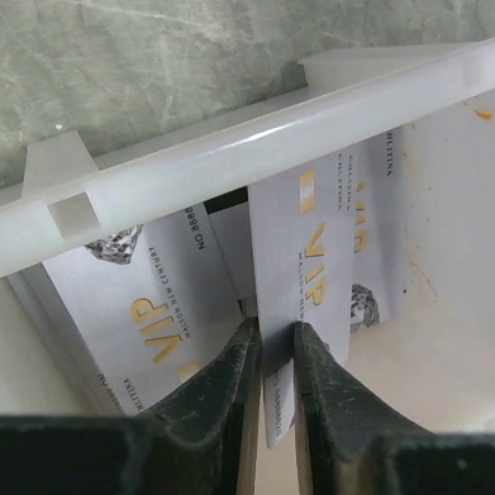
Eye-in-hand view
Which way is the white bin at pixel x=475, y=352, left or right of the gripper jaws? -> Right.
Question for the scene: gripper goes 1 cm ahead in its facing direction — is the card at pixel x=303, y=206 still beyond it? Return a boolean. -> True
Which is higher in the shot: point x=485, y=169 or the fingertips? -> Point x=485, y=169.
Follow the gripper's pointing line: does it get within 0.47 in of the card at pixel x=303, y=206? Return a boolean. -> False
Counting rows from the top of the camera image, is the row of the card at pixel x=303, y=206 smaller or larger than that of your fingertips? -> Smaller.
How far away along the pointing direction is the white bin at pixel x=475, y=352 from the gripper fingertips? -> 0.3 in.
